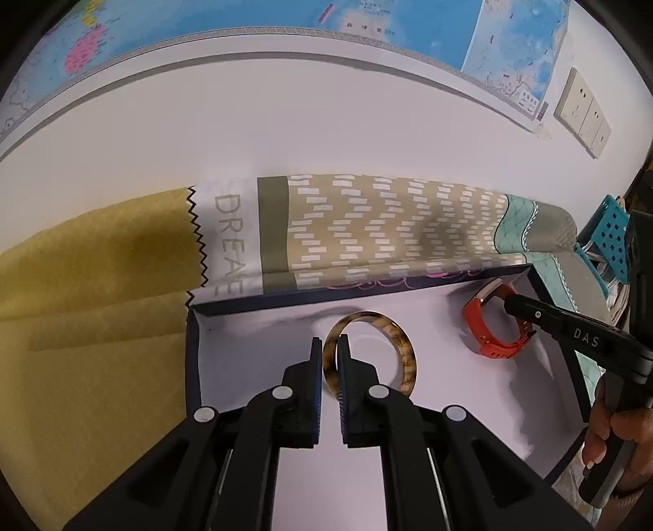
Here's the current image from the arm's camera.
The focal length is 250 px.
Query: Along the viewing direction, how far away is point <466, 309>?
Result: ~6.8 inches.
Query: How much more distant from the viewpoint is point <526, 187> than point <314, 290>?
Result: ~4.5 inches.
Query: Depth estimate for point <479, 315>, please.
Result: ~6.4 inches.
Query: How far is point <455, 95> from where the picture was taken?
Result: ~5.7 inches.
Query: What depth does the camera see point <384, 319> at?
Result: ~6.1 inches.
